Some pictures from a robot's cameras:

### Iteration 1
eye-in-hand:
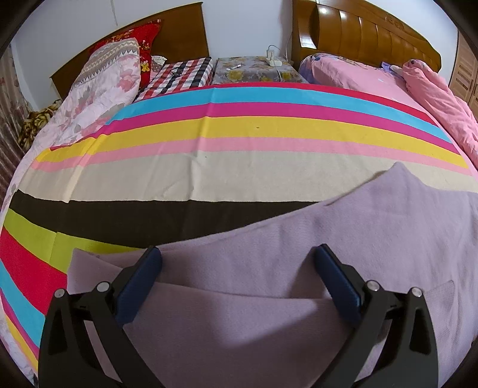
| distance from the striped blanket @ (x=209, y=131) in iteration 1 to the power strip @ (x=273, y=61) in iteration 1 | 1.039 metres. |

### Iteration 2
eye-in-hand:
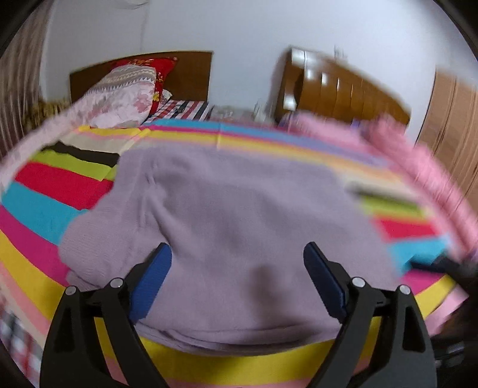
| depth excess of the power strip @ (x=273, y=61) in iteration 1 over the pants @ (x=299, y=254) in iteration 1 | 0.781 metres. |
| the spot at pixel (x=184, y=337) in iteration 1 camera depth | 0.074 metres. |
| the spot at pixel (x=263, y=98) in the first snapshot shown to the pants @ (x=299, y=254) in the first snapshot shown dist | 0.229 metres. |
